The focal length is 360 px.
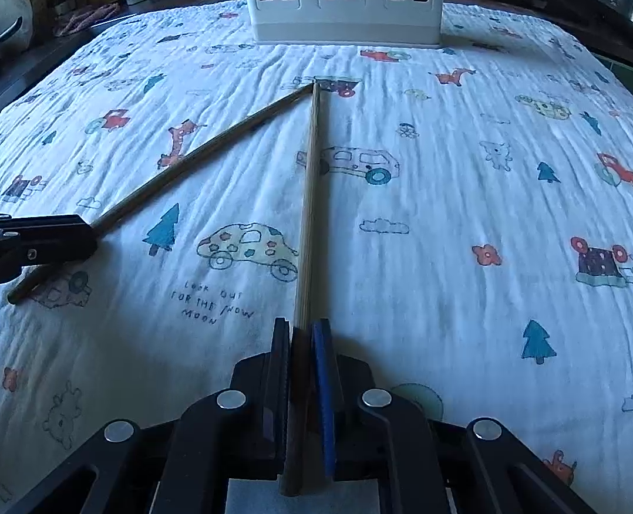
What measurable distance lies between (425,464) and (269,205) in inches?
5.32

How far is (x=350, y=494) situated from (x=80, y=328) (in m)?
0.13

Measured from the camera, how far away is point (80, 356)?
0.412 feet

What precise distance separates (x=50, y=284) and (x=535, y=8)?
91.5 cm

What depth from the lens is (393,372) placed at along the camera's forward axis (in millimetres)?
120

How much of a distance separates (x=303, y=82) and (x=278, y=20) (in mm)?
111

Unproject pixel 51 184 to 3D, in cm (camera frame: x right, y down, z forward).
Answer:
(-18.4, -4.9, 19.9)

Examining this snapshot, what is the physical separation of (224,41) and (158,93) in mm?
120

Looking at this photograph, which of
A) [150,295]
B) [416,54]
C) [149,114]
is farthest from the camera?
[416,54]

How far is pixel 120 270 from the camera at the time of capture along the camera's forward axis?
15.2 centimetres

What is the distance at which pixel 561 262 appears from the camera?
0.14 m

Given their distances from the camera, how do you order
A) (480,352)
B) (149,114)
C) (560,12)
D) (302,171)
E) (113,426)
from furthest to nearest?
(560,12)
(149,114)
(302,171)
(480,352)
(113,426)

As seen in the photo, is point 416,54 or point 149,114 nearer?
point 149,114

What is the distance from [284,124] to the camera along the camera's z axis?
212 millimetres

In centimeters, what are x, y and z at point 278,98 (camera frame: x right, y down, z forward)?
(-2.5, -11.0, 23.3)

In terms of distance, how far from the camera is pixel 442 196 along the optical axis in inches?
6.64

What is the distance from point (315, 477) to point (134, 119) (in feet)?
0.86

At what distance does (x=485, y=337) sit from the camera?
12.4 cm

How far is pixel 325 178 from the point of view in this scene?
17.9cm

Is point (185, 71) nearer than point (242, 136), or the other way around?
point (242, 136)

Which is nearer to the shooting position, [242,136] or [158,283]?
[158,283]

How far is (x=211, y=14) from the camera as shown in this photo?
16.43 inches

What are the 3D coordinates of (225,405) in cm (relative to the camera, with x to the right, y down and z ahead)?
(-2.1, 3.5, 7.7)
